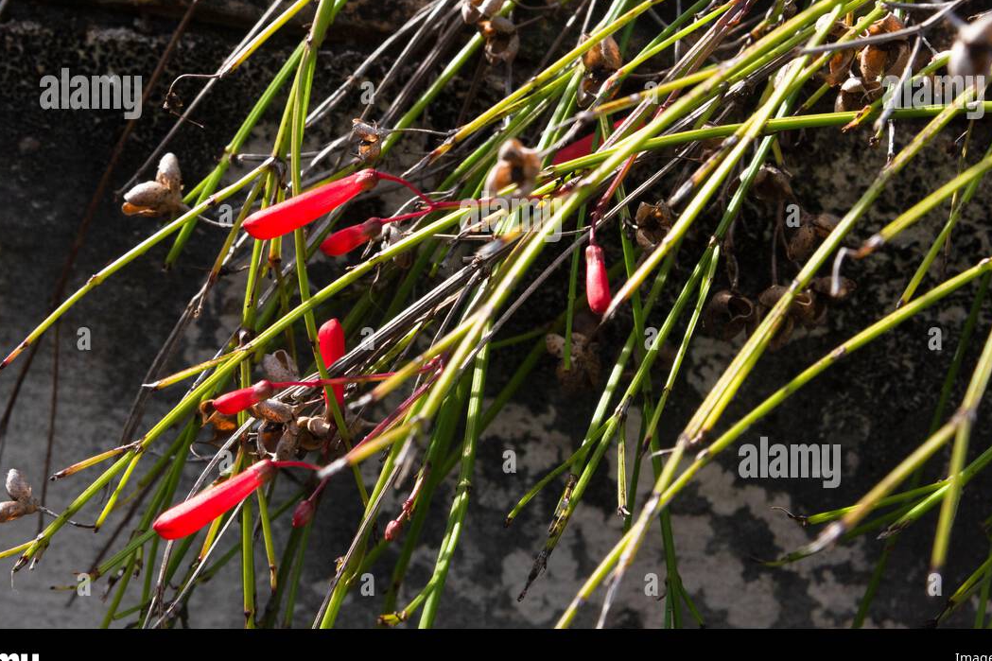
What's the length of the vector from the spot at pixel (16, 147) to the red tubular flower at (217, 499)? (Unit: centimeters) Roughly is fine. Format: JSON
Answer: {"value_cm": 12}
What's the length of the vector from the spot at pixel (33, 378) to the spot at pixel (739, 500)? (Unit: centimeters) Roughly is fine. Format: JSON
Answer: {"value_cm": 15}
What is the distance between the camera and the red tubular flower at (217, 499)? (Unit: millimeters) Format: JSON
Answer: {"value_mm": 235}
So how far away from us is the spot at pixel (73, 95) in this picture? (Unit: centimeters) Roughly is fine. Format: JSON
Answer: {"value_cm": 32}
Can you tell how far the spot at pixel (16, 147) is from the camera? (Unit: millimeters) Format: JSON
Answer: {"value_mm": 321}
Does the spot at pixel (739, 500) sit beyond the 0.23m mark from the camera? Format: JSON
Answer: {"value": true}
